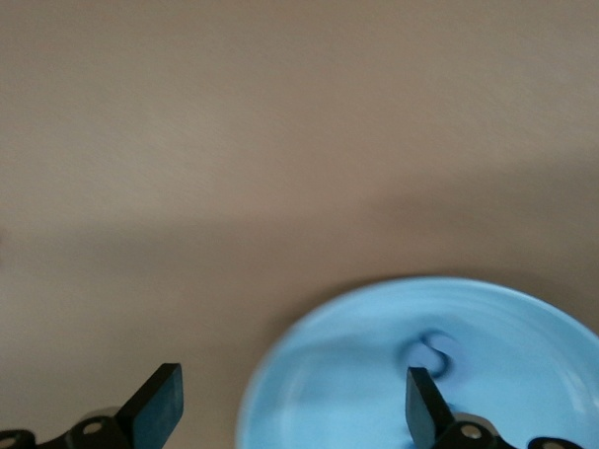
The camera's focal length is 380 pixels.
Prompt: How much does the wrist need to advance for the fingertips to be even with the blue plate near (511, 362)? In inches, please.
Response: 1.0 inches

Prompt: can u tell if the blue plate is left or right of gripper
Response: right

